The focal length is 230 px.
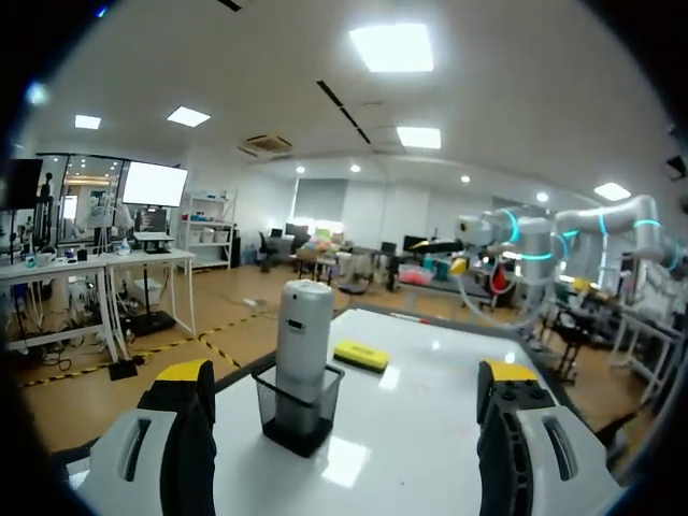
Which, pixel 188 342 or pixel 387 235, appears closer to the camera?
pixel 188 342

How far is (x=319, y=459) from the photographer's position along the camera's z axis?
19.1 centimetres

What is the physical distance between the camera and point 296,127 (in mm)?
3021

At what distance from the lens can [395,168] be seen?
4227mm

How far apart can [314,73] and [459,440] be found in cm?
267.5

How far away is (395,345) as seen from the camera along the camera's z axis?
21.16 inches

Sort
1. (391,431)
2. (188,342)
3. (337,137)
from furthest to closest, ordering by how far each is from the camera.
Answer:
(337,137) > (188,342) > (391,431)

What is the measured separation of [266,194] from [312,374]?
595.0 centimetres

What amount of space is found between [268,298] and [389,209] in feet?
11.11

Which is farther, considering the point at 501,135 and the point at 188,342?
the point at 501,135

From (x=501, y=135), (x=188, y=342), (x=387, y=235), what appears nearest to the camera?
(x=188, y=342)

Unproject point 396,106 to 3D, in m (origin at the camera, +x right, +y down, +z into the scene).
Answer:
(0.557, -1.891, 2.187)

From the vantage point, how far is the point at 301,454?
0.19 metres

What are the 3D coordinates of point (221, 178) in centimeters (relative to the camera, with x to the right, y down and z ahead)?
(-280.9, -192.3, 420.7)

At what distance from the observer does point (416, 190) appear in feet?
16.00

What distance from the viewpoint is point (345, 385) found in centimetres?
35.5

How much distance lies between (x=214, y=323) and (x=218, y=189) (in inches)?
136.94

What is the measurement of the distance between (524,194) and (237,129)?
19.006 feet

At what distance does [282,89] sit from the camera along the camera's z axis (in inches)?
77.19

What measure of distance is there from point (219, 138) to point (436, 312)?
482.3 cm

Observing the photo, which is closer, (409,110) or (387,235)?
(409,110)

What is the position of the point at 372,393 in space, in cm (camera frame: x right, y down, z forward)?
(3.9, 21.5, 33.8)

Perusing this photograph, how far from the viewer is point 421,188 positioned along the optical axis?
4842 millimetres
